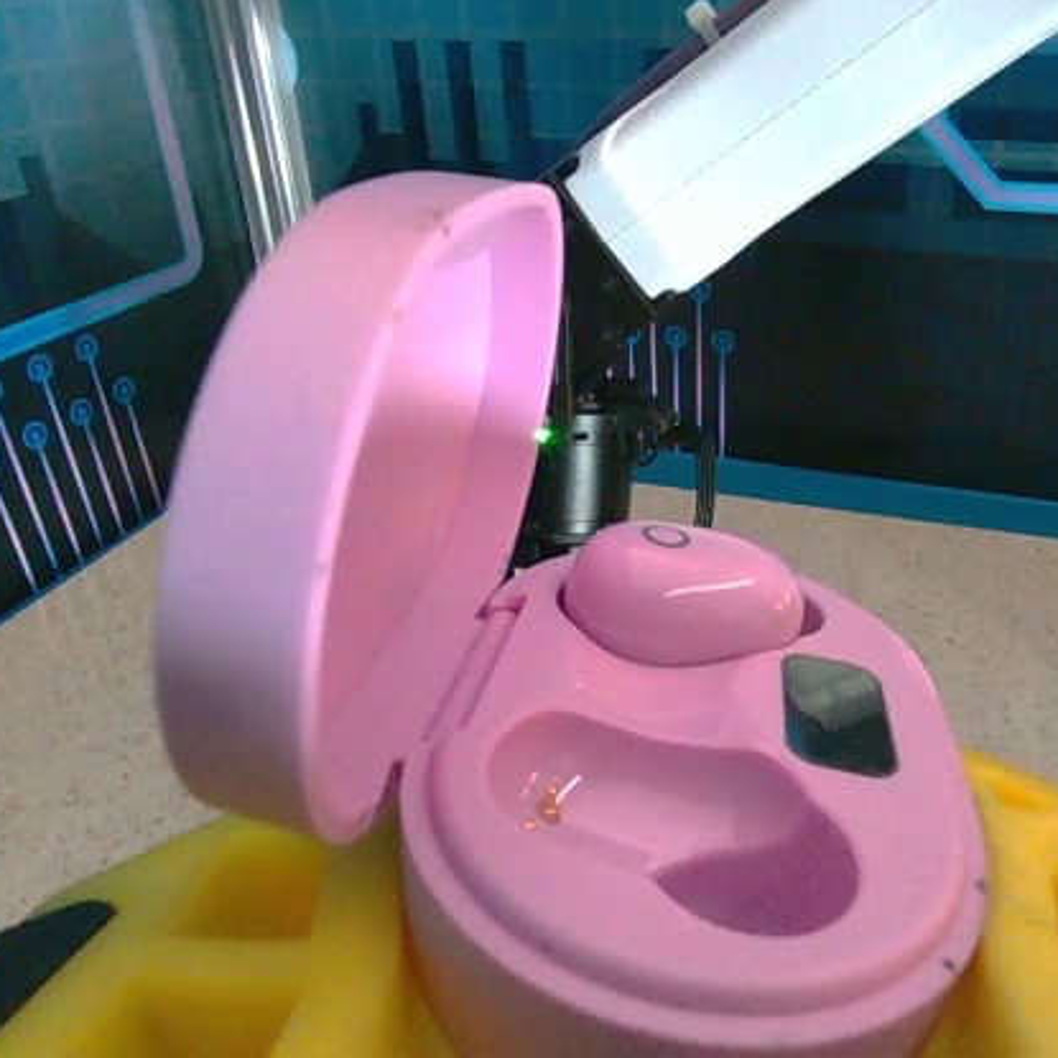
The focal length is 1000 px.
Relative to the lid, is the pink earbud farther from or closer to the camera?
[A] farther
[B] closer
A

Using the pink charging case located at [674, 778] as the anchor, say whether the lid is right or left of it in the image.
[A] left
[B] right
A

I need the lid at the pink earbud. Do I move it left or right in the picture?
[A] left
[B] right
B

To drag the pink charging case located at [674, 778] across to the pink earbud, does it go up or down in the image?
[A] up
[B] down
A

